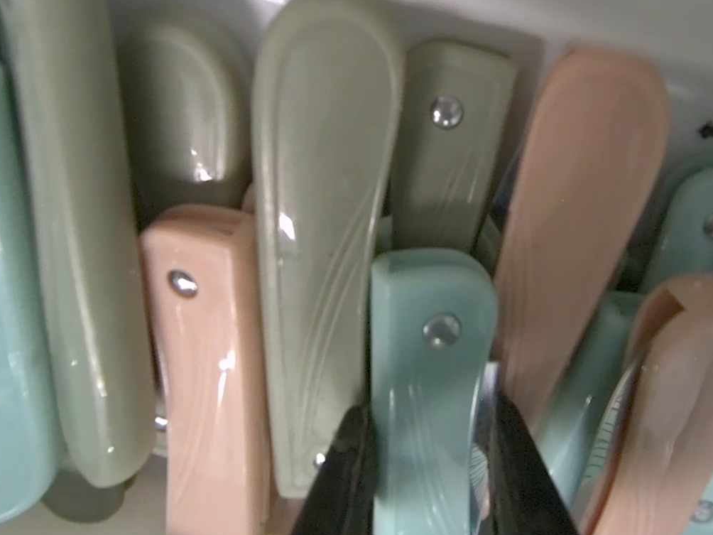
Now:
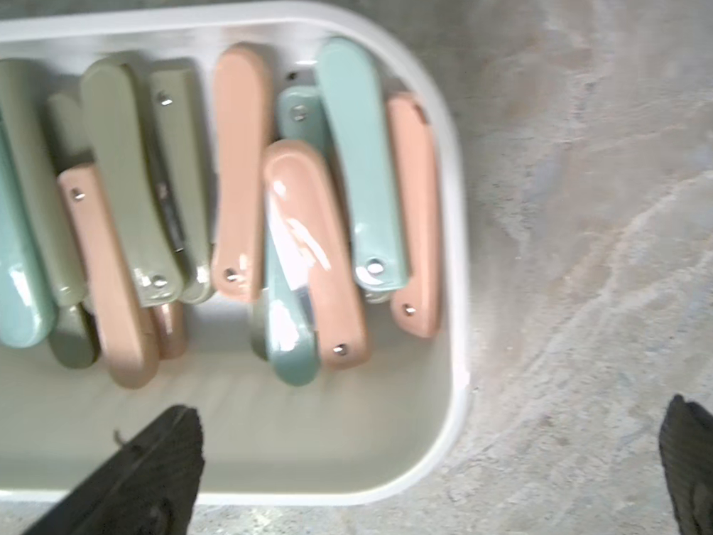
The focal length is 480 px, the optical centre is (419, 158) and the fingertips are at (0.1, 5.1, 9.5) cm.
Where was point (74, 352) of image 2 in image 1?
[90, 503]
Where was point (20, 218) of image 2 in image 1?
[27, 302]
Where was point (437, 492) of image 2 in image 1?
out of view
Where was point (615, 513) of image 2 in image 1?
out of view
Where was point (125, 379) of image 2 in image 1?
out of view
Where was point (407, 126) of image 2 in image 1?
out of view
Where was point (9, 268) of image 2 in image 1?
out of view
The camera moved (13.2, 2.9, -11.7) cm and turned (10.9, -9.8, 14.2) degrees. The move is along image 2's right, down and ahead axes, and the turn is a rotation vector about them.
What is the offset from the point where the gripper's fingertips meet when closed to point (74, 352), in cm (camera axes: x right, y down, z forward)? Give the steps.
In image 1: (90, 503)
Lens distortion: small
Corrected for the turn = (90, 503) rotated by (-10.9, 9.8, -14.2) degrees = (261, 695)
Parallax in y = 695 − 352 = 343 px
Pixels from centre = 695 − 158 = 537 px
Depth = (focal length × move down − pixels from centre × move ahead) / parallax = (480 × 2.9 − 537 × (-11.7)) / 343 = (1392 − (-6282.9)) / 343 = 7674.9 / 343 = 22.4 cm
Right of the camera ≈ -16.2 cm
Down from the camera ≈ 8.5 cm
Offset = (right, down, depth) − fingertips = (-16.2, 8.5, 22.4) − (0.1, 5.1, 9.5) = (-16.3, 3.4, 12.9) cm
Would the fingertips close on that exact spot? no
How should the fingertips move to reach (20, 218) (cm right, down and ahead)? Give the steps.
In image 1: (27, 302)
Lens distortion: small
Corrected for the turn = (27, 302) rotated by (-10.9, 9.8, -14.2) degrees = (174, 469)
Parallax in y = 469 − 218 = 251 px
Pixels from centre = 469 − 158 = 311 px
Depth = (focal length × move down − pixels from centre × move ahead) / parallax = (480 × 2.9 − 311 × (-11.7)) / 251 = (1392 − (-3638.7)) / 251 = 5030.7 / 251 = 20.0 cm
Right of the camera = (x − centre x) × depth / focal length = (20 − 419) × 20.0 / 480 = -16.6 cm
Down from the camera = (y − centre y) × depth / focal length = (218 − 158) × 20.0 / 480 = 2.5 cm
Offset = (right, down, depth) − fingertips = (-16.6, 2.5, 20.0) − (0.1, 5.1, 9.5) = (-16.7, -2.6, 10.5) cm
Would the fingertips close on that exact spot? no
